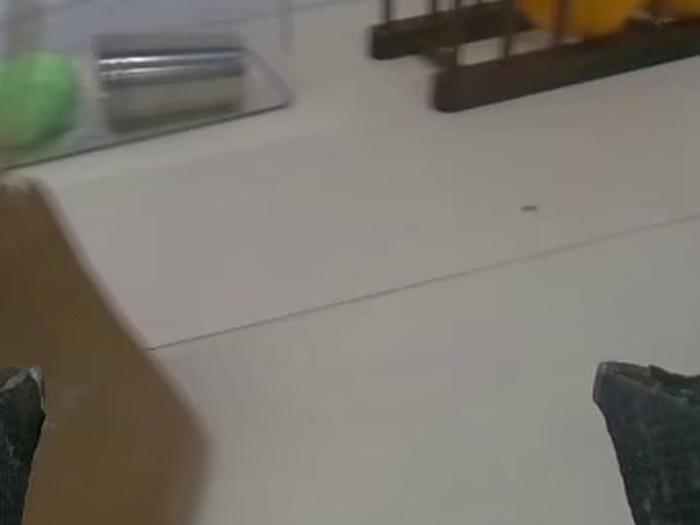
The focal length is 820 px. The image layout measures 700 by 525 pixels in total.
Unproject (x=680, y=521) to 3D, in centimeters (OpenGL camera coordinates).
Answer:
(3.4, -2.7, -8.6)

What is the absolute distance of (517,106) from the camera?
523mm

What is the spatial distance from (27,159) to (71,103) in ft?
0.145

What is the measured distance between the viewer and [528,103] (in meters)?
0.524

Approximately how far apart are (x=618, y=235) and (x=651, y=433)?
1.054 ft

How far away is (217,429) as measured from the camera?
29.9 cm

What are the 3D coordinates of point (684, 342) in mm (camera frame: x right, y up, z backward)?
(131, -32, -335)

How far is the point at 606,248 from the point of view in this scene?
1.282 ft

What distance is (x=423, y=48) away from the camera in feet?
1.920

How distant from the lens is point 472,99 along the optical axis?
20.45 inches

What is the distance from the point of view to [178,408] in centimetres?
29.2

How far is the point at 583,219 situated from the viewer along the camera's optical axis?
1.353ft

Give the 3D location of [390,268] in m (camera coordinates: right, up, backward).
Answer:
(0.018, -0.003, -0.383)

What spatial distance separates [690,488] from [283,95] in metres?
0.488

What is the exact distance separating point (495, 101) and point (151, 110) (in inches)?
8.44

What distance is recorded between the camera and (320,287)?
1.218 ft
